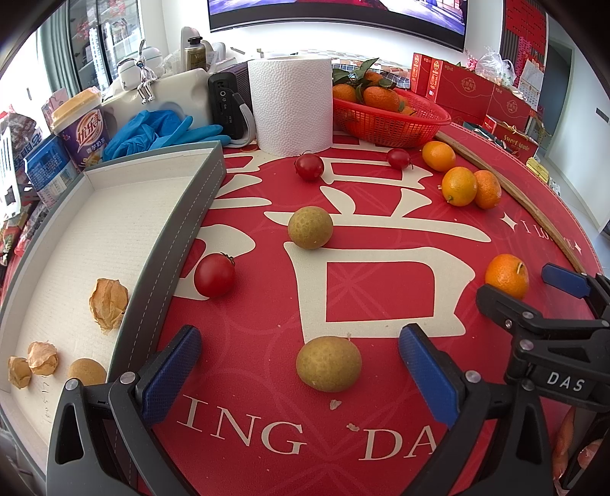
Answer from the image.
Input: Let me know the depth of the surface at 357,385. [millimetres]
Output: ~98 millimetres
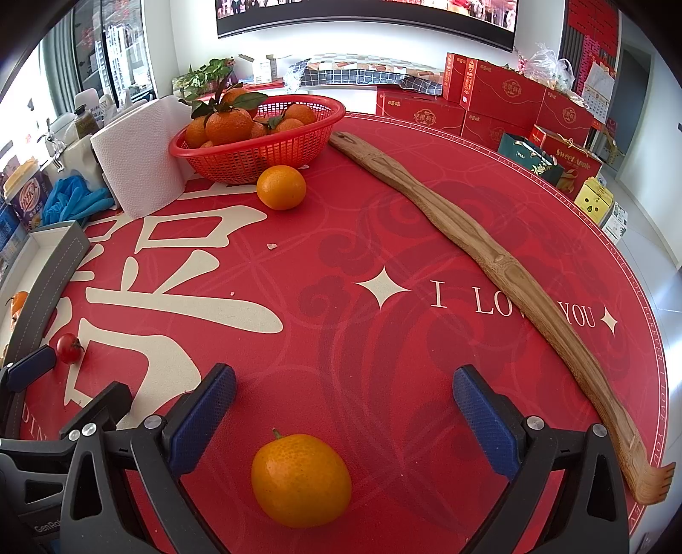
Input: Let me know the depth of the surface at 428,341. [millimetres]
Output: ~126 millimetres
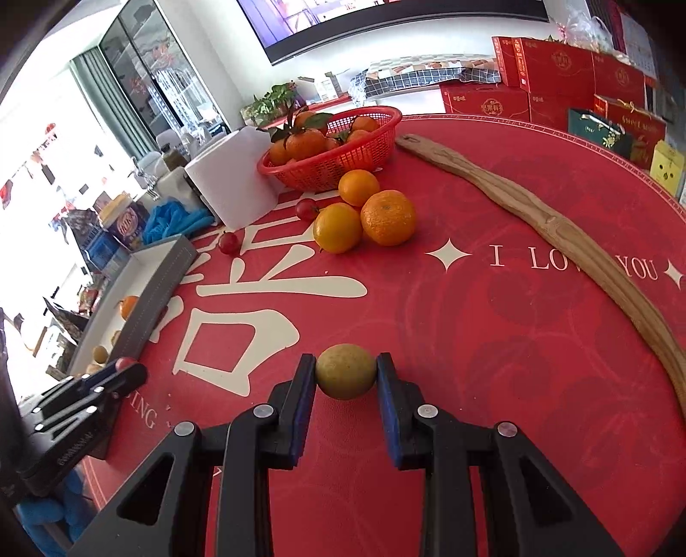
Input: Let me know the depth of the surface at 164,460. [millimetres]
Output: ~49 millimetres
